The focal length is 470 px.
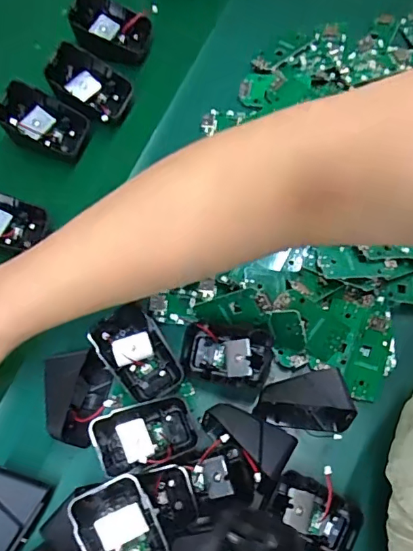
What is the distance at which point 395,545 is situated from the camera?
0.734 feet

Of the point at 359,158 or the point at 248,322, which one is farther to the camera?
the point at 248,322

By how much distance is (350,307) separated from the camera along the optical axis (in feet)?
1.212

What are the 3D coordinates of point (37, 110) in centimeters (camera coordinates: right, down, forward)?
(-14.5, -13.3, 46.3)

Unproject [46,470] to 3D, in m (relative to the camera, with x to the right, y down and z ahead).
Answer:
(-0.122, 0.151, 0.344)

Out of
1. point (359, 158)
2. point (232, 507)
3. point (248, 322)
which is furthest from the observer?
point (248, 322)

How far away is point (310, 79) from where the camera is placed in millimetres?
473

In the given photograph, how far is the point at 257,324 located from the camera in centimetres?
34.9

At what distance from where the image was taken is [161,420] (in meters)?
0.335

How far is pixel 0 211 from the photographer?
42.0cm

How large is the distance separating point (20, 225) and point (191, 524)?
0.282m

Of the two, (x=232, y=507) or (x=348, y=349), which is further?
(x=348, y=349)

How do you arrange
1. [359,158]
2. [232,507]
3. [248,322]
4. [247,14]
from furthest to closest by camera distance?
[247,14], [248,322], [232,507], [359,158]

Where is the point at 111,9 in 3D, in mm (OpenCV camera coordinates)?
(-86, -237, 516)

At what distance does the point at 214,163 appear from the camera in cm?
26.0

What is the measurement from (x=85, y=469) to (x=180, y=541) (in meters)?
0.088

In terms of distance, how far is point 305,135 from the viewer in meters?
0.251

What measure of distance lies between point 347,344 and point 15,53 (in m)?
1.847

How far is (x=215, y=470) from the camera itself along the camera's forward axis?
1.014 ft

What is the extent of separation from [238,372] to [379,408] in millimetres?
114

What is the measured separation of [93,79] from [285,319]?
0.292m

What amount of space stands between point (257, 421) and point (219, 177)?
16.2 cm
